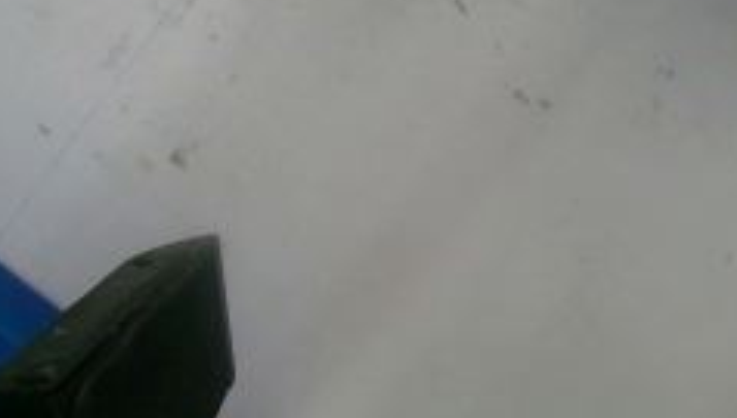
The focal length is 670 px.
Estimate the distance between the camera and pixel (450, 13). 0.274 meters.
Tell me how far into the scene pixel (143, 69) sits, measured from the camera. 0.291 meters.
What distance is pixel (323, 404) from the camera at? 0.286 meters.
How far off is pixel (122, 47) from pixel (555, 274)? 0.203 meters.
how far is pixel (648, 295) from pixel (450, 13) in real life 0.142 meters.
What distance separates pixel (428, 69) from the camera? 0.276 meters.
